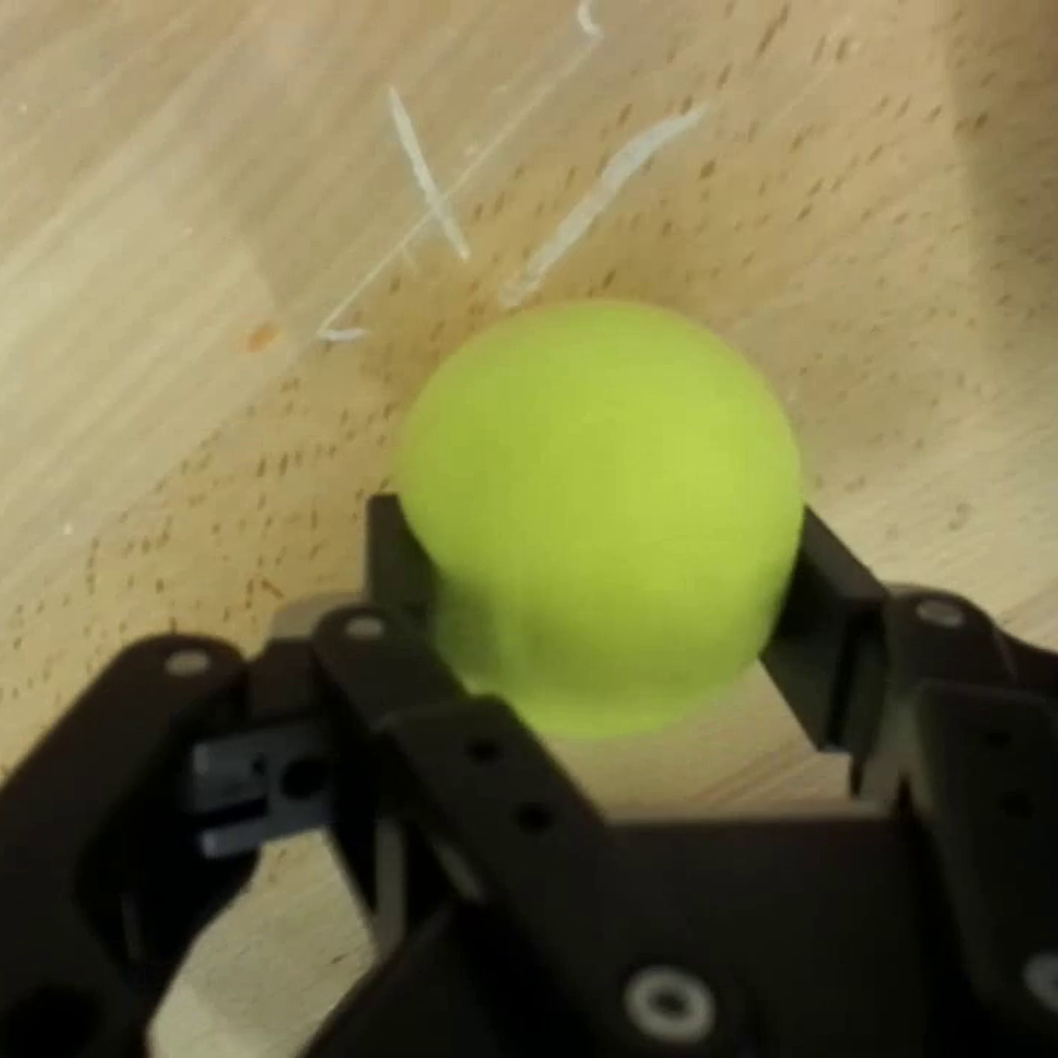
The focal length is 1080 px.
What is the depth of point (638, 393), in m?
0.14
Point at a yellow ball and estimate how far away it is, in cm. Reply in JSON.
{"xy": [600, 457], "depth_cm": 14.0}
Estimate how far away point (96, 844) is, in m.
0.09
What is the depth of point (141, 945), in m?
0.10
